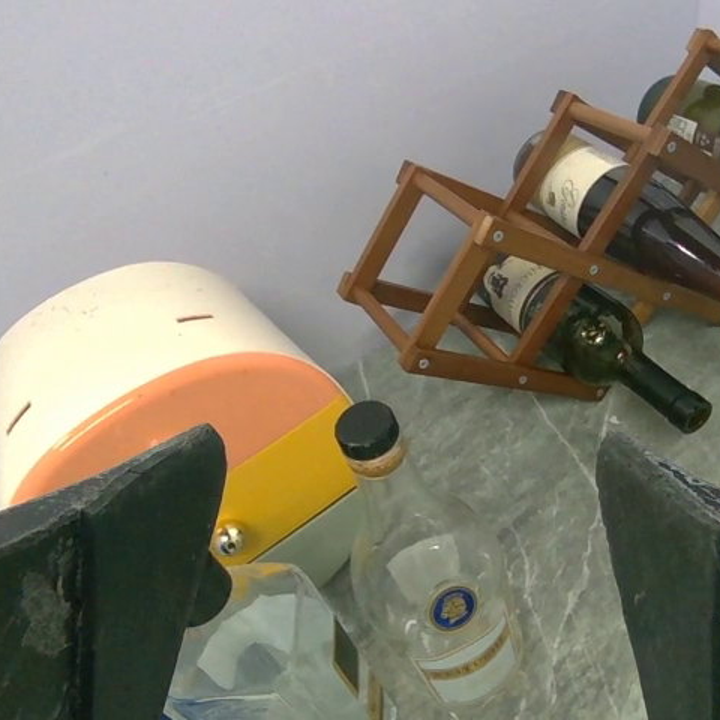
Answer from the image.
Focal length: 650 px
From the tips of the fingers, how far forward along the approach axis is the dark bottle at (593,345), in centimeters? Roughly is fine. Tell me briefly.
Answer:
26 centimetres or so.
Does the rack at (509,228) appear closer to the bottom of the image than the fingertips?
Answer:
No.
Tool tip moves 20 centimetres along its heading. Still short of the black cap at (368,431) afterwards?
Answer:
no
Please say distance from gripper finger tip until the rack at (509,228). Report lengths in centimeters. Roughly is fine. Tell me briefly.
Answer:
The rack at (509,228) is 31 centimetres away.
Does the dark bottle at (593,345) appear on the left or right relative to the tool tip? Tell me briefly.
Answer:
The answer is right.
